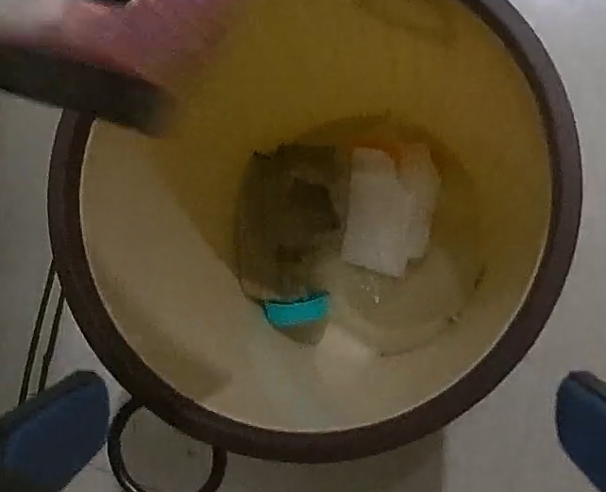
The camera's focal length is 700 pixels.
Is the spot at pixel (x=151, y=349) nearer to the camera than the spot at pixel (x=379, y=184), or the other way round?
The spot at pixel (x=151, y=349) is closest.

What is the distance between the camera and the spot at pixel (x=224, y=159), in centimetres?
50 cm, roughly.

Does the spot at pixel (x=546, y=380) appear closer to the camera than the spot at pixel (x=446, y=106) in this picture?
no

